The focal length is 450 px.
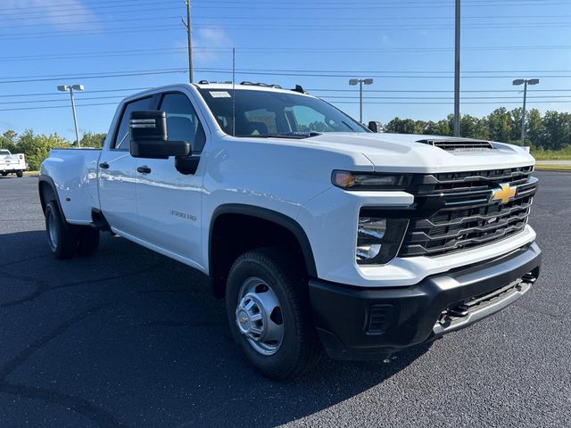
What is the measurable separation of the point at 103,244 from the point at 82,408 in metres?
4.70

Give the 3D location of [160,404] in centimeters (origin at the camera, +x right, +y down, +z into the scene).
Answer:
(-74, 112, 267)

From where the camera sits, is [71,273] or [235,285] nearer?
[235,285]

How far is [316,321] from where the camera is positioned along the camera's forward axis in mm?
2496

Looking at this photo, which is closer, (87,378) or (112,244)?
(87,378)

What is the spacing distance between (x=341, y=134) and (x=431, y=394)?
6.01 ft

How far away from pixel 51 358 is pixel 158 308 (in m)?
1.12

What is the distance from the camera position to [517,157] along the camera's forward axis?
2.91 m

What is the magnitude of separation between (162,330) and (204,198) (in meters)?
1.25

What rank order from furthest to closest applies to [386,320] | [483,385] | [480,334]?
1. [480,334]
2. [483,385]
3. [386,320]

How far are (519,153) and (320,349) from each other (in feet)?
6.08

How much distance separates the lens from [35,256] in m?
6.29

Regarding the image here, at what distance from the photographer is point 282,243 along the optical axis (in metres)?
2.97

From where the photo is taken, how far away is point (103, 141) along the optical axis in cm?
539

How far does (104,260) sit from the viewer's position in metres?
5.98

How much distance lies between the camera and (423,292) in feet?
7.55

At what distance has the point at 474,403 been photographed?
264 cm

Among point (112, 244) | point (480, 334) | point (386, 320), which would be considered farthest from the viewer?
point (112, 244)

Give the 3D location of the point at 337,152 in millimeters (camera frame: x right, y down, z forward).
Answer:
(271, -317, 2350)

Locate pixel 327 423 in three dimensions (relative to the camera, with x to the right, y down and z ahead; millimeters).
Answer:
(232, 1150, 2480)

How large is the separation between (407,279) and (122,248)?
533 centimetres

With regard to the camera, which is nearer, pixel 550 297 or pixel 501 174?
pixel 501 174

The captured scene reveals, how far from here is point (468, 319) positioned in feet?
8.42
